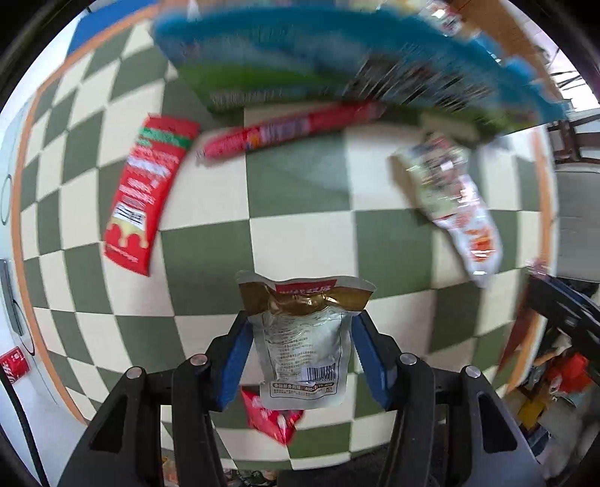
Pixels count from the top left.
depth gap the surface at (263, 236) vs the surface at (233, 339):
69 millimeters
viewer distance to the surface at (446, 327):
197 millimeters
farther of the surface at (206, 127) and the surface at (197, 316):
the surface at (197, 316)
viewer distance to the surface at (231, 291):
172 millimeters
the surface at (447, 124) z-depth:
163 millimeters
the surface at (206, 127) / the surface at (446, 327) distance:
289 millimeters
